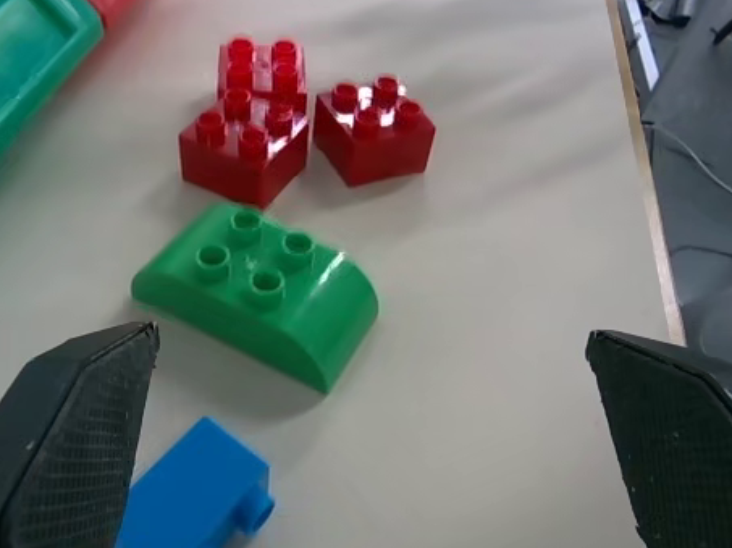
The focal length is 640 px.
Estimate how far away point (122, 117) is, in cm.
23.4
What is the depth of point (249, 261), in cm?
17.1
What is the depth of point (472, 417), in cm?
15.8
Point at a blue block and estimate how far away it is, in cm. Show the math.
Location: (193, 527)
Opposite edges: (148, 471), (226, 539)
Apparent size = √((226 - 148)² + (539 - 471)²) = 103 px
Real size ≈ 2.1 cm
Distance from the camera = focal length × real size / apparent size = 640 × 2.1 / 103 = 13.0 cm
